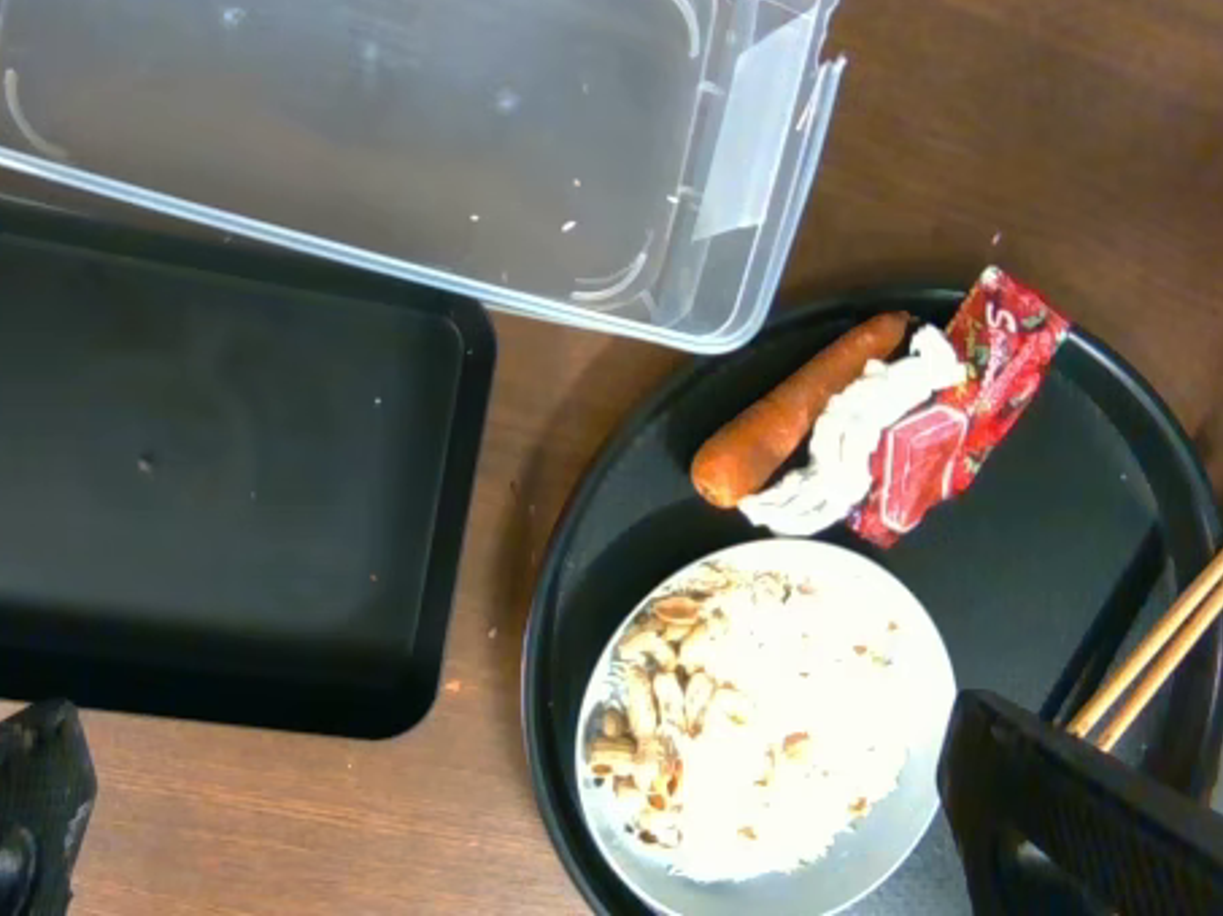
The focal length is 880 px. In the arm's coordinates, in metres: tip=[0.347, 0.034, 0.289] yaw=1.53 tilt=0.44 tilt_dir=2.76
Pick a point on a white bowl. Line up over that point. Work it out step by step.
White bowl: pixel (889, 833)
Spot straight below the gripper: (420, 476)
Gap right in the image ≈ 0.227 m
Gap up in the image ≈ -0.177 m
Image right, in the arm's axes = (cos(yaw), sin(yaw)) = (cos(1.53), sin(1.53)) = (0.041, 0.999)
Image up, in the arm's axes = (-sin(yaw), cos(yaw)) = (-0.999, 0.041)
Move = gap right · image right + gap up · image up = 0.227 · (0.041, 0.999) + (-0.177) · (-0.999, 0.041) = (0.186, 0.220) m
New position = tip + move = (0.347, 0.034) + (0.186, 0.220) = (0.533, 0.254) m
Length of the move = √(0.186² + 0.220²) = 0.288 m
Lined up before the move (within 0.02 m)? 0.288 ≥ 0.02, so no
